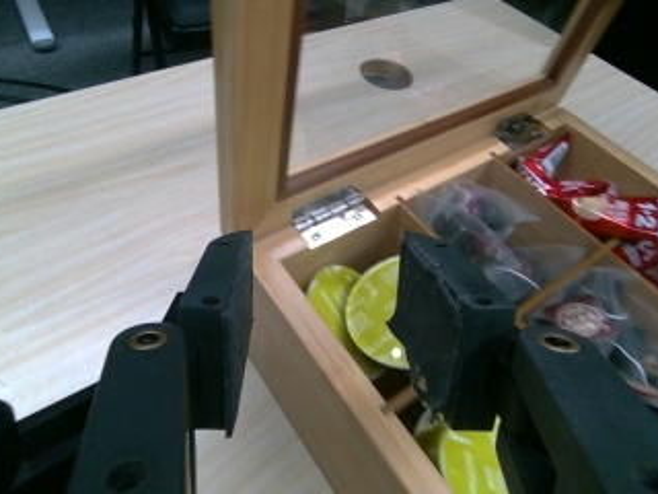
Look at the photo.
What depth does the camera see point (x=537, y=278) at in centimeters?
21.0
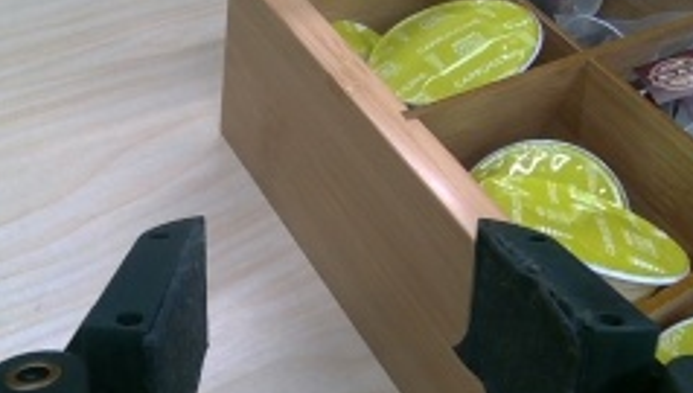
What depth does the camera see point (x=414, y=103) at in centimeters?
19.3
